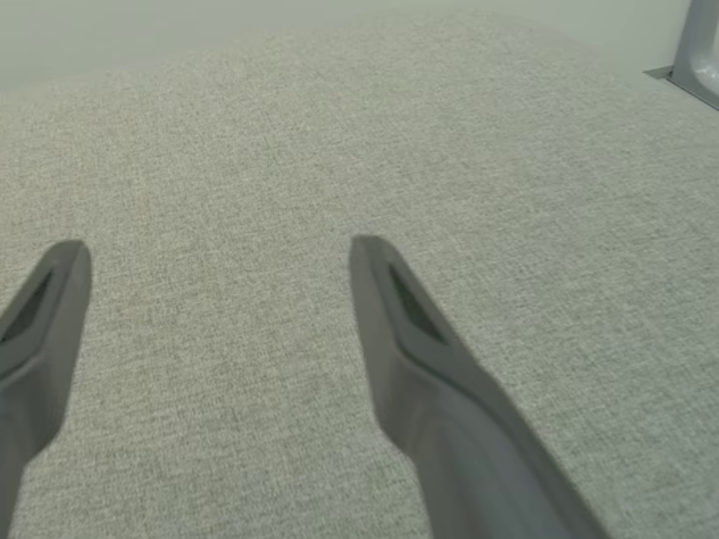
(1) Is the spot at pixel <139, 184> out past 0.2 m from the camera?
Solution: Yes
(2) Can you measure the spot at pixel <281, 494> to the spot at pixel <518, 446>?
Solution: ~0.13 m
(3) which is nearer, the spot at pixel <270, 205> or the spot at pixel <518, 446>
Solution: The spot at pixel <518, 446>
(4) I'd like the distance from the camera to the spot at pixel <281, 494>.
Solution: ~0.19 m
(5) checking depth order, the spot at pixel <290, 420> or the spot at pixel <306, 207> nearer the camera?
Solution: The spot at pixel <290, 420>
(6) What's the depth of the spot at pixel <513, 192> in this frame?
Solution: ~0.29 m
